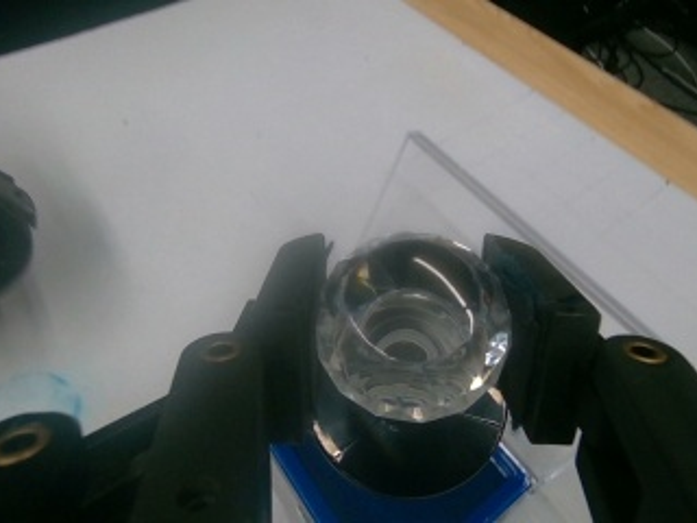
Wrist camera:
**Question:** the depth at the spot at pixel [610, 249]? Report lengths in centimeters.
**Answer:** 28.1 cm

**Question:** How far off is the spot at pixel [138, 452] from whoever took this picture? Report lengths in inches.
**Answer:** 2.6 in

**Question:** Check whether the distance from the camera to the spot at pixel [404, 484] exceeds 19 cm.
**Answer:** no

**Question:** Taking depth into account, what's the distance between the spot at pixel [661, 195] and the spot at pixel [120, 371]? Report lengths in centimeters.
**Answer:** 34.3 cm

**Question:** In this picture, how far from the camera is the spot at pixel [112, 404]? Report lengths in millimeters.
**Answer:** 228 mm

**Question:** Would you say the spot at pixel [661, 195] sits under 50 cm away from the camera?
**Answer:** yes

